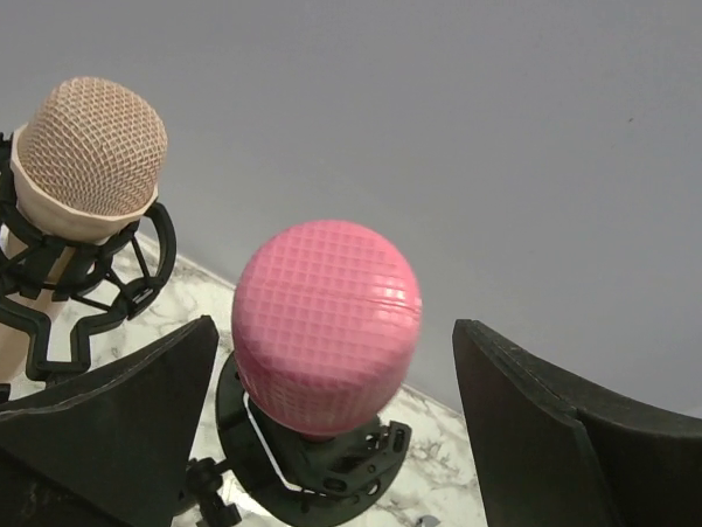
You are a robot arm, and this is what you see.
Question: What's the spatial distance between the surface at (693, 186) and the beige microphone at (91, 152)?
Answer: 58.5cm

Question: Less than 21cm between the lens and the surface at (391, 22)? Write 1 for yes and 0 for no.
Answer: 0

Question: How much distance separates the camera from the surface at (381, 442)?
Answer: 23.5cm

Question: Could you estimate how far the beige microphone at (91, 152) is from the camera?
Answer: 15.1cm

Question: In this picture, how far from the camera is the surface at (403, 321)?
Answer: 9.1cm

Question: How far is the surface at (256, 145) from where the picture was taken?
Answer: 49.5cm

